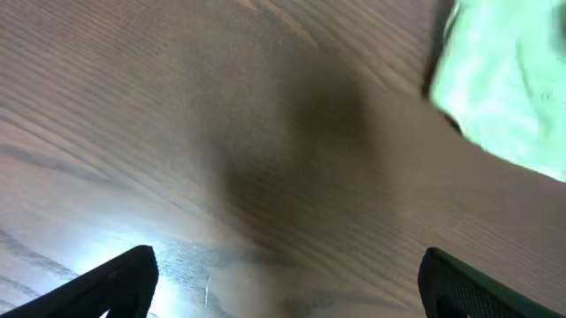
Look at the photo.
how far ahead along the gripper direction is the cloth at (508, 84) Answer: 24.1 centimetres
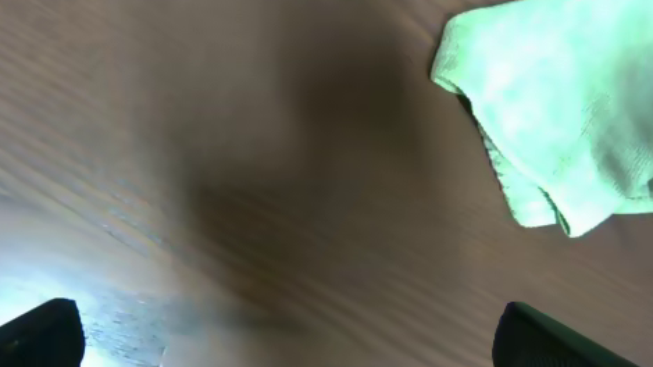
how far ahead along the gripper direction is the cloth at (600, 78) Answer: 21.0 centimetres
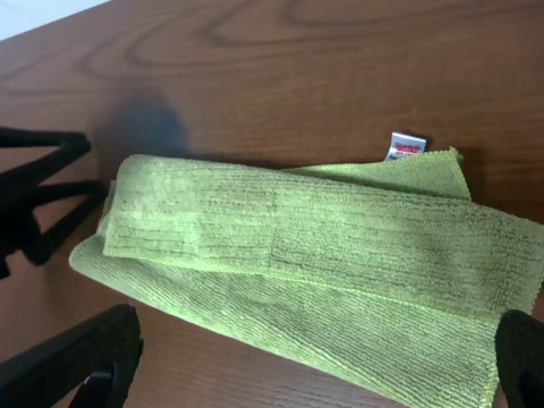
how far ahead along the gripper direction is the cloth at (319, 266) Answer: 10.4 centimetres
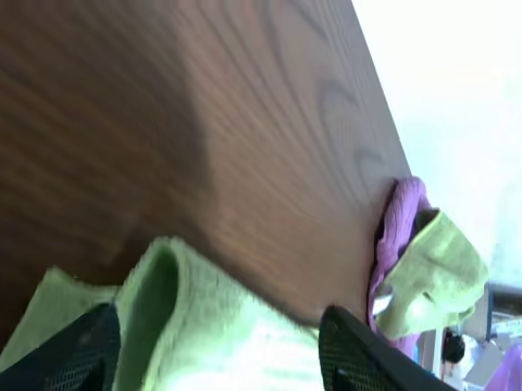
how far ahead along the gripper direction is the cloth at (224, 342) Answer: 2.2 centimetres
